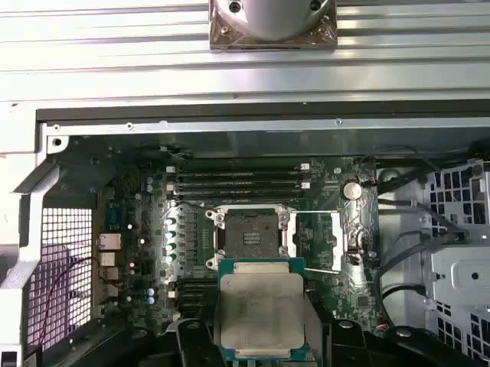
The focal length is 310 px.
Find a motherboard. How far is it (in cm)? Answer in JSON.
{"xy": [184, 213], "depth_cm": 34.4}
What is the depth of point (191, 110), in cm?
20.0
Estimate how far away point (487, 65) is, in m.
0.370
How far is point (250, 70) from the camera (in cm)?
37.9
